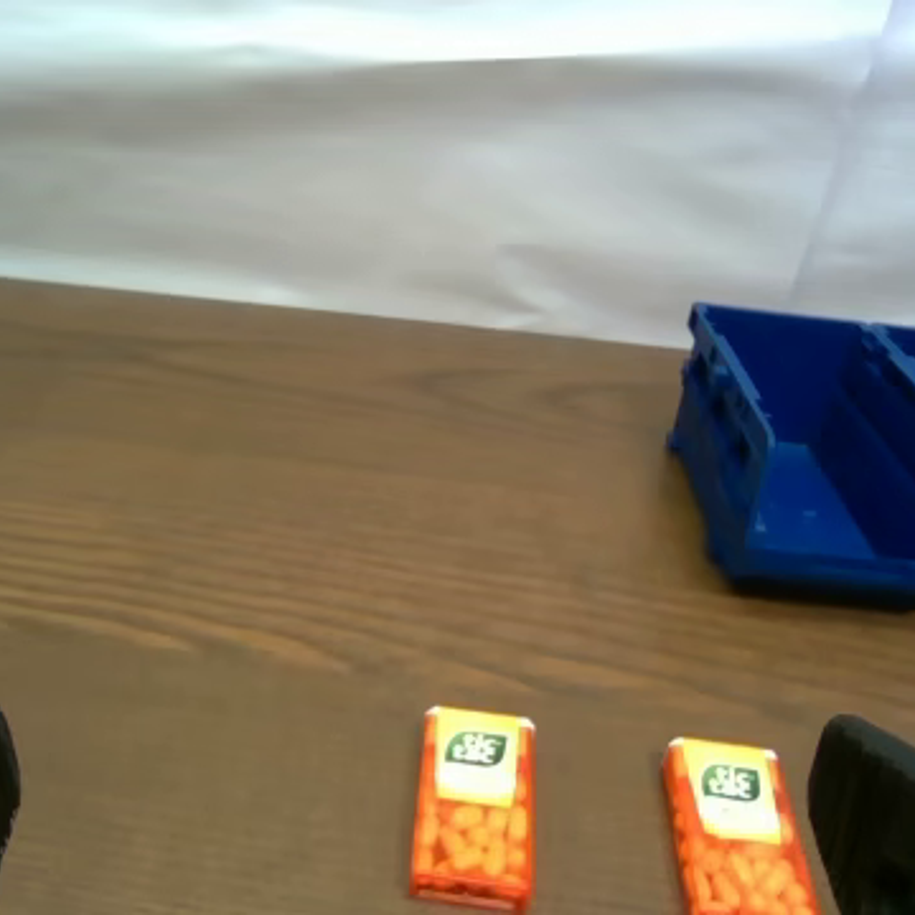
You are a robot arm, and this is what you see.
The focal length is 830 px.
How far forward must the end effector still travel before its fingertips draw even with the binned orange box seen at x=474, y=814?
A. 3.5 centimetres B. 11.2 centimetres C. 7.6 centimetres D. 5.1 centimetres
B. 11.2 centimetres
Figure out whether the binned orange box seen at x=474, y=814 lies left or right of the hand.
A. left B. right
B. right
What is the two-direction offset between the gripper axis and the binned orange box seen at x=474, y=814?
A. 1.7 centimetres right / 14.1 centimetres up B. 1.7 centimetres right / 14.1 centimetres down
B. 1.7 centimetres right / 14.1 centimetres down
